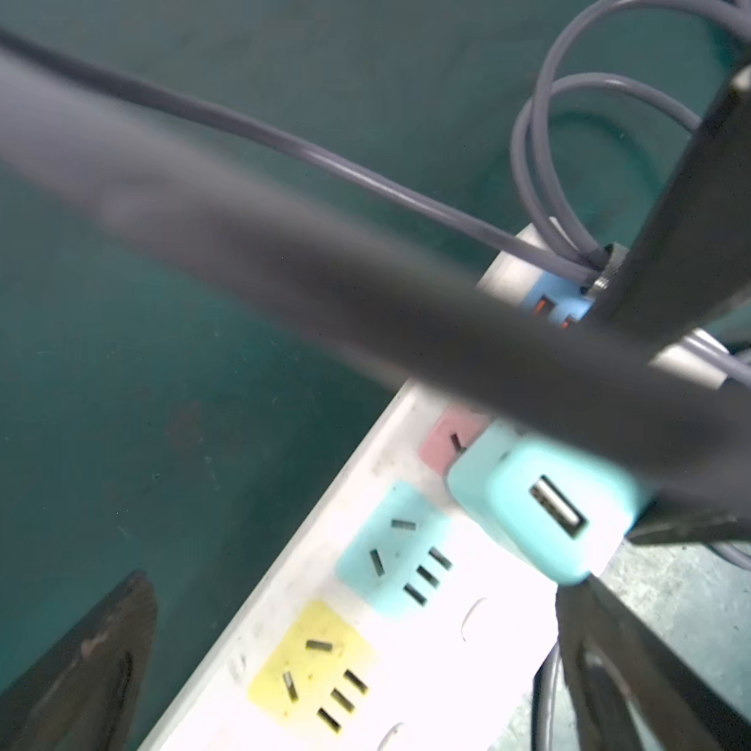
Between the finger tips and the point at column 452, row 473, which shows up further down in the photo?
the finger tips
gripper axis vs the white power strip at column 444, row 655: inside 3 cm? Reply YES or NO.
NO
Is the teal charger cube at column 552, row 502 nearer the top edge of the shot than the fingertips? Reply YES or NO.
YES
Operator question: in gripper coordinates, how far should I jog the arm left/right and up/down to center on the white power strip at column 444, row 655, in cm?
right: 3.1 cm; down: 3.7 cm
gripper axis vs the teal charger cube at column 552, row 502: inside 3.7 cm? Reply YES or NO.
NO
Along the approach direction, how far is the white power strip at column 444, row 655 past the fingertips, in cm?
1.0 cm
